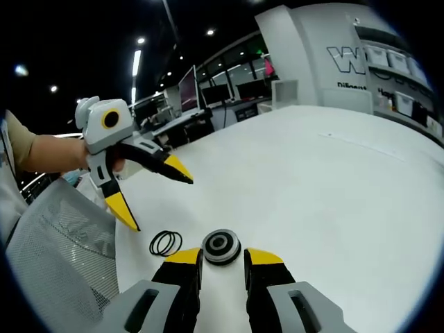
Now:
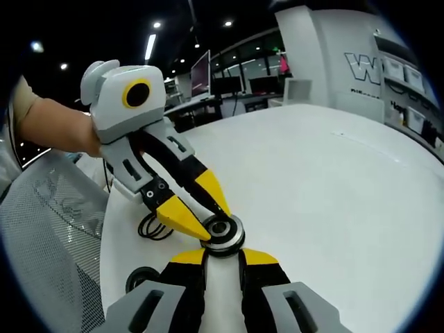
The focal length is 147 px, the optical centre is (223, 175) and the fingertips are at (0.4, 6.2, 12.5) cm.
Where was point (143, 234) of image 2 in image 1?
[154, 252]
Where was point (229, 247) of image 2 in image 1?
[228, 257]
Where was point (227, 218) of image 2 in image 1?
[224, 233]
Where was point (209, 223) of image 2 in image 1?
[209, 238]
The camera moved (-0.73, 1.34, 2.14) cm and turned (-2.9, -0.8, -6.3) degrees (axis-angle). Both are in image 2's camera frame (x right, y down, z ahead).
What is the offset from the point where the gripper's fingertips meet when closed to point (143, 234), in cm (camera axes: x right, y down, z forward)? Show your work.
Same point in image 1: (154, 252)
Lens distortion: too large to triangulate
Estimated depth: about 15.3 cm
Right of the camera: about -10.0 cm
Down from the camera: about 7.3 cm
Offset = (right, down, depth) - fingertips = (-10.0, 7.3, 15.3) - (0.4, 6.2, 12.5) = (-10.4, 1.1, 2.8) cm
Between the fingers? no
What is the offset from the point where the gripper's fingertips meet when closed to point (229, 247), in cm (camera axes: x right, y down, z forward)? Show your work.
Same point in image 1: (228, 257)
Lens distortion: too large to triangulate
Estimated depth: about 11.4 cm
Right of the camera: about 0.5 cm
Down from the camera: about 6.0 cm
Offset = (right, down, depth) - fingertips = (0.5, 6.0, 11.4) - (0.4, 6.2, 12.5) = (0.1, -0.2, -1.1) cm
Between the fingers? yes
